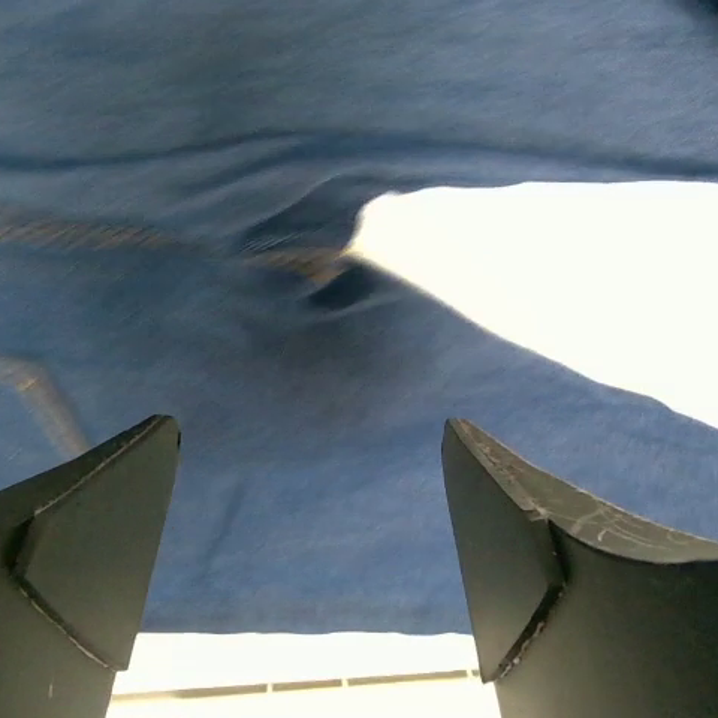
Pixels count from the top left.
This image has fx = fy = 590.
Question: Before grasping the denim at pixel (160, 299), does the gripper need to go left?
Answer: Yes.

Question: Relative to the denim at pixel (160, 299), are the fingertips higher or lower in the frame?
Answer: Lower.

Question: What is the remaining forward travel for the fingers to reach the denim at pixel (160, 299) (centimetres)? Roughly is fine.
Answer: 5

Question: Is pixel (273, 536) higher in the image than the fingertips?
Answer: No.

